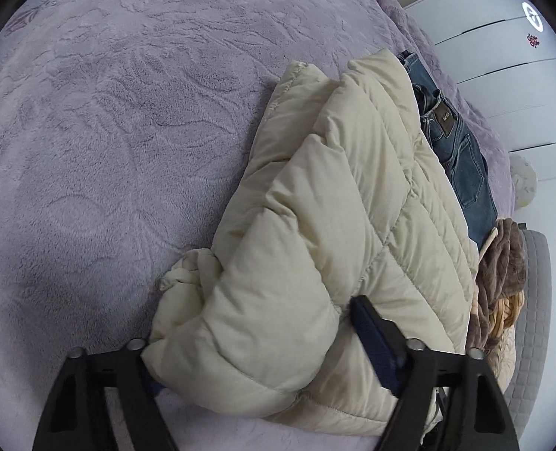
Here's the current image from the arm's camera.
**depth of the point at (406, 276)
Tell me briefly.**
It's about 12 cm away.

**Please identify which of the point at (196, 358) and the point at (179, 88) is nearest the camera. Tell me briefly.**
The point at (196, 358) is closest.

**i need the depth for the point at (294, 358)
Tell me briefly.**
7 cm or so.

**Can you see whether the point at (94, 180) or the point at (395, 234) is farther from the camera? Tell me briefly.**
The point at (395, 234), I'd say.

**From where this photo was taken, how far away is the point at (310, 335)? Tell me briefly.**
About 8 cm.

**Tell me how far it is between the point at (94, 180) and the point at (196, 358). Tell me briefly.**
That's roughly 9 cm.

